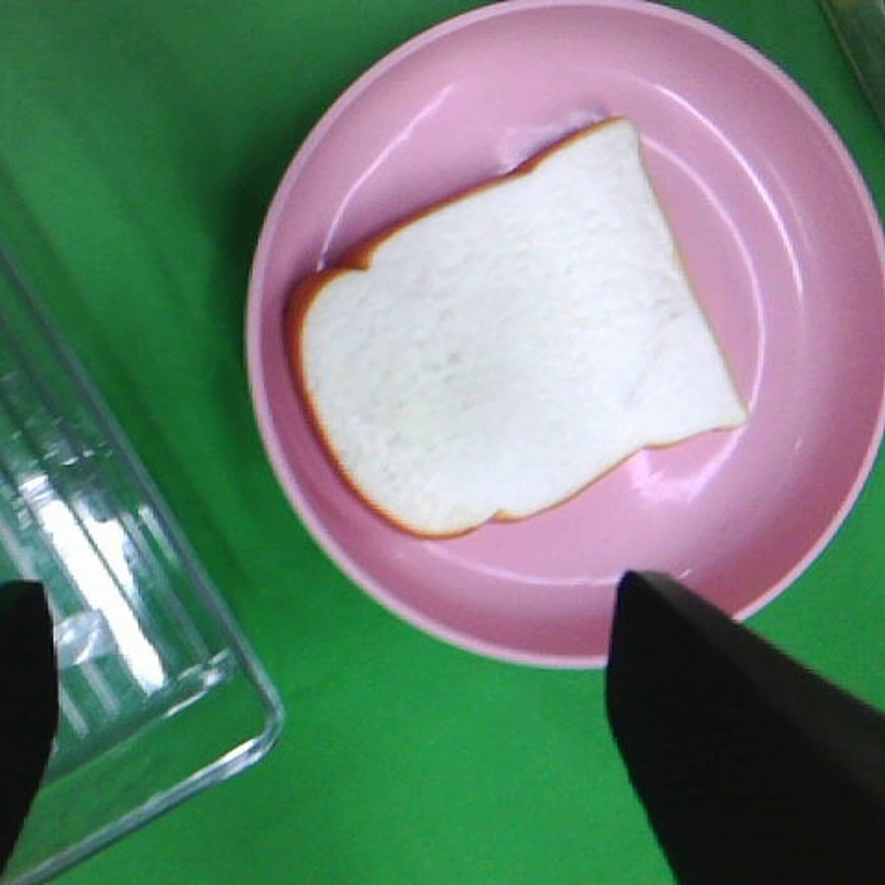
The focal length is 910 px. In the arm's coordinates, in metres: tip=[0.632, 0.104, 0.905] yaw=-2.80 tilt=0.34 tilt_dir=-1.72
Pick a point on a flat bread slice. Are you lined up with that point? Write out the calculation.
Flat bread slice: pixel (519, 330)
Spot straight below the gripper: (229, 466)
Offset right in the picture: about 0.086 m
Offset up in the picture: about 0.045 m
Picture right, in the arm's axes = (cos(yaw), sin(yaw)) = (cos(-2.80), sin(-2.80)) = (-0.942, -0.335)
Picture up, in the arm's axes = (-sin(yaw), cos(yaw)) = (0.335, -0.942)
Move = offset right * picture right + offset up * picture up = 0.086 * (-0.942, -0.335) + 0.045 * (0.335, -0.942) = (-0.066, -0.071) m
Goal = tip + move = (0.632, 0.104) + (-0.066, -0.071) = (0.566, 0.033) m
Distance to move = sqrt((-0.066)^2 + (-0.071)^2) = 0.097 m
Lined up (within 0.02 m)? 0.097 >= 0.02, so no
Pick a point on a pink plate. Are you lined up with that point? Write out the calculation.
Pink plate: pixel (850, 240)
Spot straight below the gripper: (229, 466)
Offset right in the picture: about 0.199 m
Offset up in the picture: about 0.076 m
Picture right, in the arm's axes = (cos(yaw), sin(yaw)) = (cos(-2.80), sin(-2.80)) = (-0.942, -0.335)
Picture up, in the arm's axes = (-sin(yaw), cos(yaw)) = (0.335, -0.942)
Move = offset right * picture right + offset up * picture up = 0.199 * (-0.942, -0.335) + 0.076 * (0.335, -0.942) = (-0.162, -0.138) m
Goal = tip + move = (0.632, 0.104) + (-0.162, -0.138) = (0.470, -0.034) m
Distance to move = sqrt((-0.162)^2 + (-0.138)^2) = 0.213 m
Lined up (within 0.02 m)? 0.213 >= 0.02, so no
